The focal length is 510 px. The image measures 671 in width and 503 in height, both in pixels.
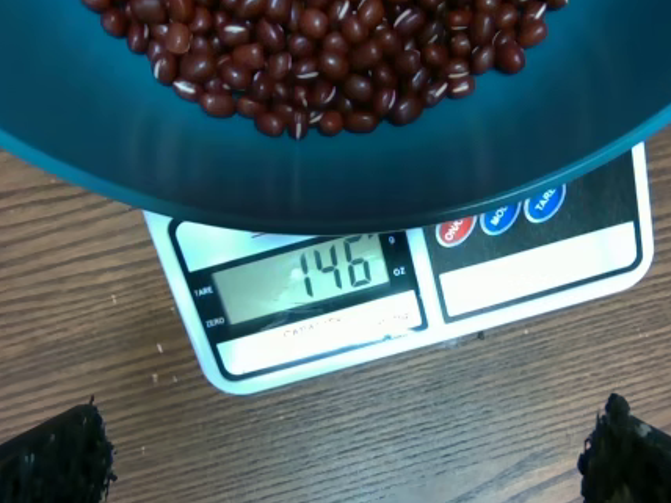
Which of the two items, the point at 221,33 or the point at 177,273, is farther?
the point at 177,273

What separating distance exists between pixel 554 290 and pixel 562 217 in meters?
0.024

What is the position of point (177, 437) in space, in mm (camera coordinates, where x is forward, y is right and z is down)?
(184, -56, 67)

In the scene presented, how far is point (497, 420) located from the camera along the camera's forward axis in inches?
7.26

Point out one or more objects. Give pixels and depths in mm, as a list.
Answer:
- scale [536, 271]: 161 mm

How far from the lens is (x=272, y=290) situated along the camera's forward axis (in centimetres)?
16.0

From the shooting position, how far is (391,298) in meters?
0.162

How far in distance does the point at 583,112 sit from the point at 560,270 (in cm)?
8.6

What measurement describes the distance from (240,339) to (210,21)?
0.092 meters

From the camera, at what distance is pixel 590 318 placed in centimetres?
18.0

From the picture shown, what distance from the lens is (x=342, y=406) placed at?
0.183m

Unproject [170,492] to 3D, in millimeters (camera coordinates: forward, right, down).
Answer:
(186, -60, 88)

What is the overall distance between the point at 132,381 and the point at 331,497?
83mm

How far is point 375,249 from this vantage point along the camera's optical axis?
0.159 m

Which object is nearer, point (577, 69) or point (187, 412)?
point (577, 69)

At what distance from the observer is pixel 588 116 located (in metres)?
0.084

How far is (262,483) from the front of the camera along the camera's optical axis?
0.610 ft
